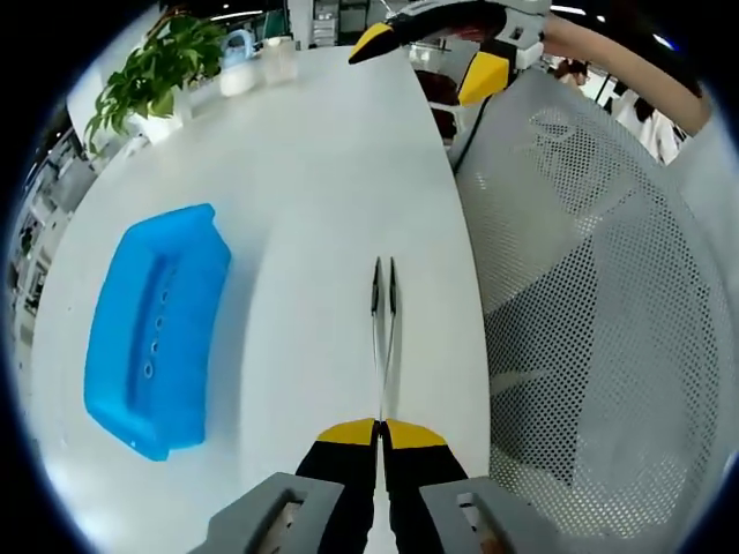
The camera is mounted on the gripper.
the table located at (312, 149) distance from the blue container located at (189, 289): 21.4 centimetres
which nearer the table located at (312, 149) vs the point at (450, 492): the point at (450, 492)
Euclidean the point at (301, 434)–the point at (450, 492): 10.9 centimetres
